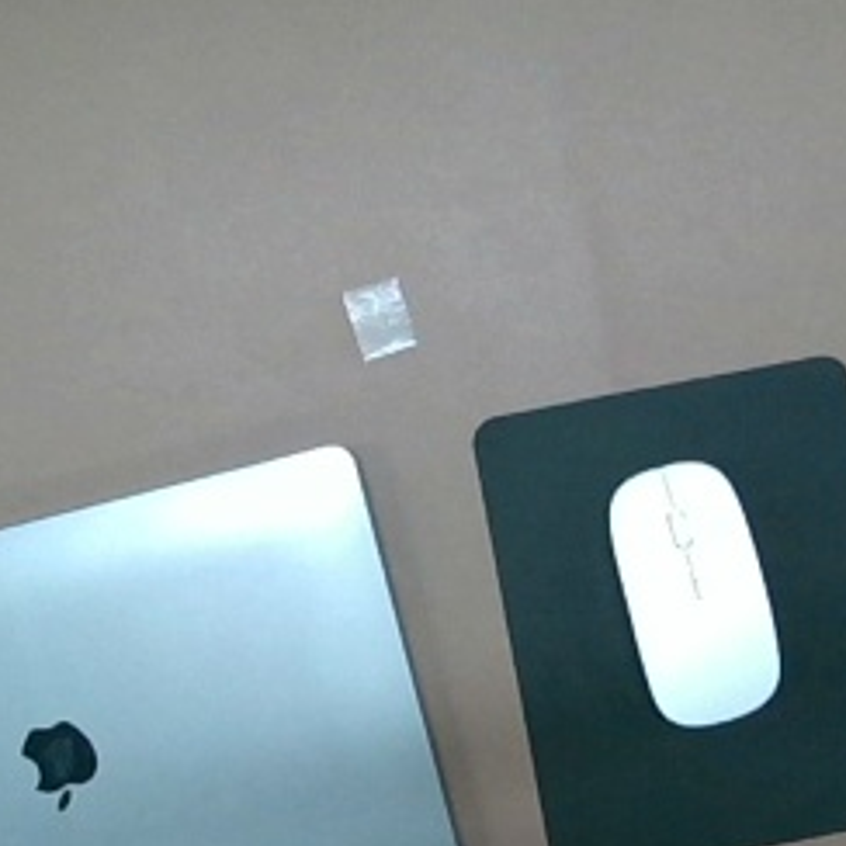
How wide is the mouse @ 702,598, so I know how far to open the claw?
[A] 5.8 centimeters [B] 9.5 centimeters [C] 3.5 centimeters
[A] 5.8 centimeters
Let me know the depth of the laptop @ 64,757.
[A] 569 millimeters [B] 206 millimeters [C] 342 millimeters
[A] 569 millimeters
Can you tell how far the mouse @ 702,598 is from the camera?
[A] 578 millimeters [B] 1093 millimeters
[A] 578 millimeters
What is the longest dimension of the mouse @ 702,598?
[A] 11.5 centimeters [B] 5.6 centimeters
[A] 11.5 centimeters
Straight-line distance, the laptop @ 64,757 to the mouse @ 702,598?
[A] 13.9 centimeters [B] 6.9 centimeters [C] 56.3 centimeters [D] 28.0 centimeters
[D] 28.0 centimeters
